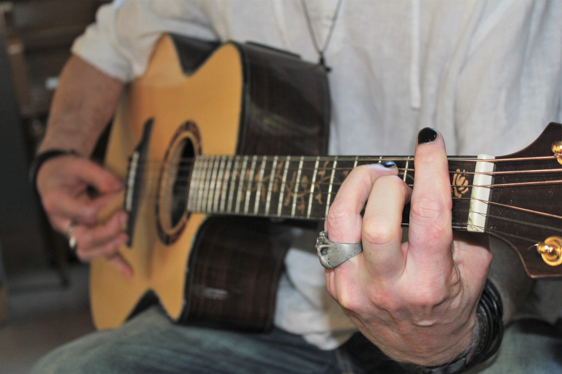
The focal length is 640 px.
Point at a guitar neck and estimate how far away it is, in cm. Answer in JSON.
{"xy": [302, 185], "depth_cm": 48.2}
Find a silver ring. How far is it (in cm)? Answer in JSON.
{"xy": [335, 251], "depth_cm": 42.9}
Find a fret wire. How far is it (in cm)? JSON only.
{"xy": [314, 185], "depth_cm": 47.2}
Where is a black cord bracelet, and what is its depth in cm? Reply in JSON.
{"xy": [42, 161], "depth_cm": 79.5}
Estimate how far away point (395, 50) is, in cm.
55.7
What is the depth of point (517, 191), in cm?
39.3
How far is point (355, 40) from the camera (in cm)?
58.4
